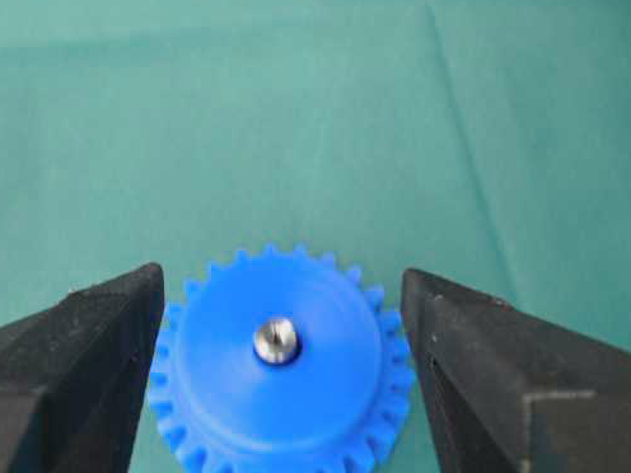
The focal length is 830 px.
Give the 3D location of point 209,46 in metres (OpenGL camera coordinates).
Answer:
(-0.043, 0.076, -0.334)

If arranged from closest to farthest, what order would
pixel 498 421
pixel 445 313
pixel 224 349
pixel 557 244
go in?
pixel 498 421, pixel 445 313, pixel 224 349, pixel 557 244

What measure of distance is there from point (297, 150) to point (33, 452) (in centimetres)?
23.4

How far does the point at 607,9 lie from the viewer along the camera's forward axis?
1.138 ft

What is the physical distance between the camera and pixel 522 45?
1.106 feet

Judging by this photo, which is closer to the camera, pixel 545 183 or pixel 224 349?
pixel 224 349

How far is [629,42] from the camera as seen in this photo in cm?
33.9

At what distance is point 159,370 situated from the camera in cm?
23.8

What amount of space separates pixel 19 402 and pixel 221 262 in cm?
19.9

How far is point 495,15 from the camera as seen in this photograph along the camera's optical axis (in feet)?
1.129

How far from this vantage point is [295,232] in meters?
0.296

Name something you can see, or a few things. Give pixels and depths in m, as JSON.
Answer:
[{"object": "silvery shaft", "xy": [276, 341], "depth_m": 0.227}, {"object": "medium gear", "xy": [281, 379], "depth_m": 0.224}]

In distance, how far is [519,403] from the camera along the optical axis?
98mm

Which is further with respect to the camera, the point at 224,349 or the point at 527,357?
the point at 224,349

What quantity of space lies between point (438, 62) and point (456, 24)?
2.1 centimetres

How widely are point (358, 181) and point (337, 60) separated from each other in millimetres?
56

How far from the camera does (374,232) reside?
296 millimetres

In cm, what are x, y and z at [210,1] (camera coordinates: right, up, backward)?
(-4.4, 9.7, -34.5)
